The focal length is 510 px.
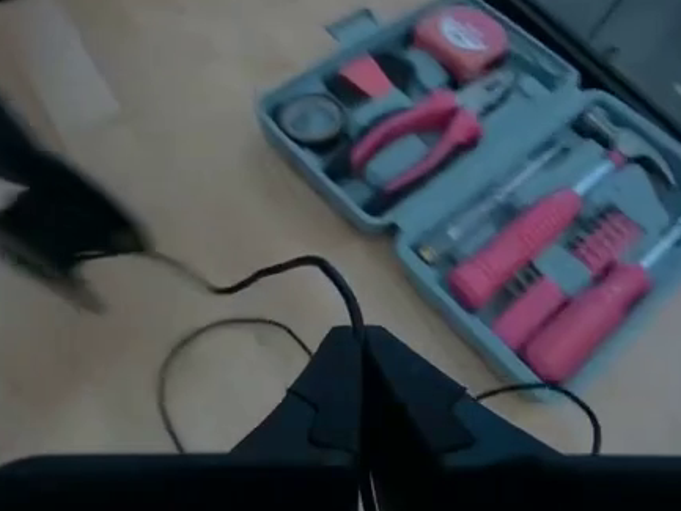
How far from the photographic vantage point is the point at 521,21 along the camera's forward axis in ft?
1.33

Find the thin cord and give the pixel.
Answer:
(354,307)

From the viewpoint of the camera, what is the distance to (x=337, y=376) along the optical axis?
0.08 meters

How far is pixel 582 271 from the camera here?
300 millimetres

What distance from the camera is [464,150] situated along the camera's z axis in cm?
33.2

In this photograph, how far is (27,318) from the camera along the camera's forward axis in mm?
272

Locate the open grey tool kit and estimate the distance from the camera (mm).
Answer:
(511, 148), 331 mm

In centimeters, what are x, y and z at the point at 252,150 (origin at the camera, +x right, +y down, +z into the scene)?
(-5.9, -7.0, 33.9)

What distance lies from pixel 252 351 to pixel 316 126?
0.488ft

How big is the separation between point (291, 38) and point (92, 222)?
0.26 meters

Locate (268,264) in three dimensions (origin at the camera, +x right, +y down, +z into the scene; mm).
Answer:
(-43, 6, 302)

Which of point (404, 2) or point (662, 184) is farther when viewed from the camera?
point (404, 2)

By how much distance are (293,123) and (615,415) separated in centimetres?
25.3

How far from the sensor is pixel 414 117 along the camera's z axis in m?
0.34

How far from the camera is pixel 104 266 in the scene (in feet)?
0.95

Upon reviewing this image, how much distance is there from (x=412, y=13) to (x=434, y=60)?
0.04 meters

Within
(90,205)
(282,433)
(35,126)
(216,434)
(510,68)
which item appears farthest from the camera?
(510,68)

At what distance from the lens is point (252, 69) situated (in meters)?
0.37

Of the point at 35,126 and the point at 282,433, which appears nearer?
the point at 282,433
